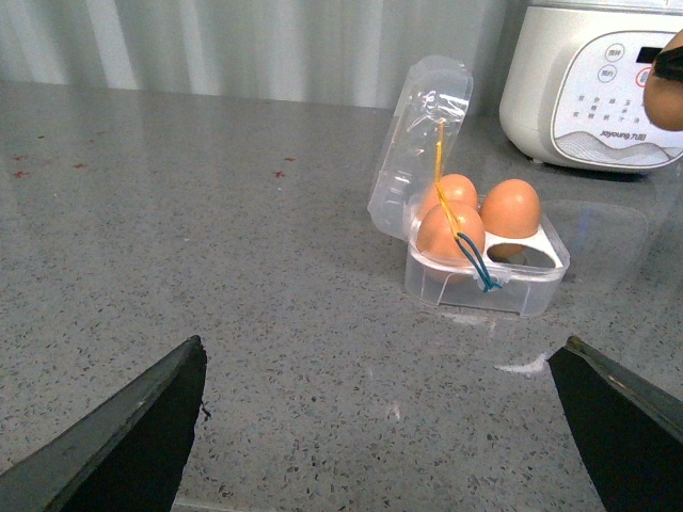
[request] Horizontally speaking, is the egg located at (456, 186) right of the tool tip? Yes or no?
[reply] Yes.
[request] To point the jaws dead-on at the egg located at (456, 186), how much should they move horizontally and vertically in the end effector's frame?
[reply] Right 0.071 m; down 0.032 m.
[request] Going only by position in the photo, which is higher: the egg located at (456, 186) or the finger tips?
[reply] The egg located at (456, 186).
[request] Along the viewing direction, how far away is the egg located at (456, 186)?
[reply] 0.294 m.
